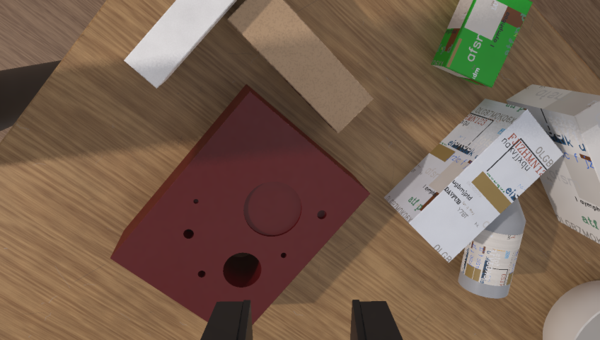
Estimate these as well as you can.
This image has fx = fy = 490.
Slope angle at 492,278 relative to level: 16°
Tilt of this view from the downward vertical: 18°
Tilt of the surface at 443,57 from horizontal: 90°
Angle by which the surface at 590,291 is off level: 78°
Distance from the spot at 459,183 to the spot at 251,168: 20 centimeters
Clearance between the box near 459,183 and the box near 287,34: 10 centimeters
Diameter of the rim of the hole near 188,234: 1 centimeter
